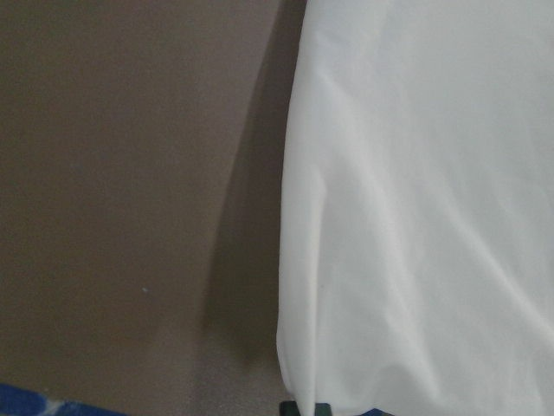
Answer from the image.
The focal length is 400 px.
Please determine how far apart the surface at (529, 74) and the surface at (138, 211) are. In cm, please. Answer in JSON.
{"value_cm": 24.5}
Please identify which of the surface at (529, 74) and the surface at (138, 211) is nearest the camera. Answer in JSON.
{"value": "surface at (138, 211)"}
closest to cam between the surface at (63, 353) and the surface at (416, 264)? Answer in JSON.
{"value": "surface at (63, 353)"}
Based on this photo, what's the distance between the surface at (434, 198) and the surface at (416, 264) in cm? Answer in JSON.
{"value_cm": 3.8}
From the camera, how far is the surface at (434, 198) in cm? Answer in JSON.
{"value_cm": 22.1}
How far from the camera would you say the surface at (252, 257) is in cm? Answer in JSON.
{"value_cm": 18.7}
Check whether the distance from the camera to the surface at (170, 346) is below 30 cm. Answer in JSON.
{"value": true}
